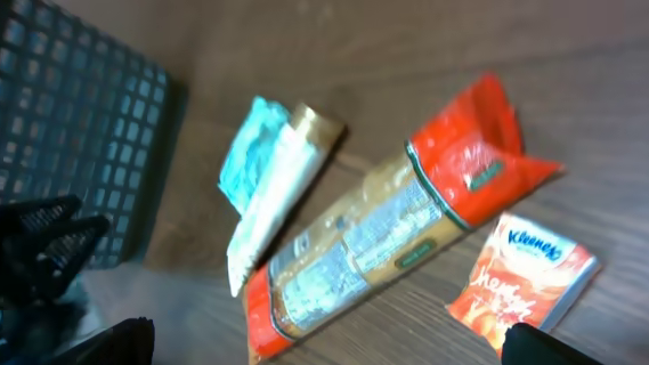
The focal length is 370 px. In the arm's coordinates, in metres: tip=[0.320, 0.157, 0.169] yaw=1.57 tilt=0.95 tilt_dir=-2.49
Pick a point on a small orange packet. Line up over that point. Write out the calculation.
Small orange packet: at (533, 272)
Where the gripper would land: (519, 322)
Offset right in the picture ≈ 0.018 m
Offset up in the picture ≈ 0.027 m
Picture right, in the arm's axes = (cos(yaw), sin(yaw)) = (cos(1.57), sin(1.57)) = (0.001, 1.000)
Picture up, in the arm's axes = (-sin(yaw), cos(yaw)) = (-1.000, 0.001)
Move = offset right × picture right + offset up × picture up = 0.018 × (0.001, 1.000) + 0.027 × (-1.000, 0.001) = (-0.027, 0.018) m
Target = tip + move = (0.320, 0.157) + (-0.027, 0.018) = (0.293, 0.175) m
Distance to move = √((-0.027)² + 0.018²) = 0.032 m
Lined up before moving (within 0.02 m)? 0.032 ≥ 0.02, so no
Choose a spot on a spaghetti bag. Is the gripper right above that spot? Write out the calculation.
Spaghetti bag: at (460, 175)
Where the gripper would land: (519, 322)
Offset right in the picture ≈ -0.015 m
Offset up in the picture ≈ 0.088 m
Picture right, in the arm's axes = (cos(yaw), sin(yaw)) = (cos(1.57), sin(1.57)) = (0.001, 1.000)
Picture up, in the arm's axes = (-sin(yaw), cos(yaw)) = (-1.000, 0.001)
Move = offset right × picture right + offset up × picture up = -0.015 × (0.001, 1.000) + 0.088 × (-1.000, 0.001) = (-0.088, -0.015) m
Target = tip + move = (0.320, 0.157) + (-0.088, -0.015) = (0.232, 0.142) m
Distance to move = √((-0.088)² + (-0.015)²) = 0.089 m
Lined up (within 0.02 m)? 0.089 ≥ 0.02, so no
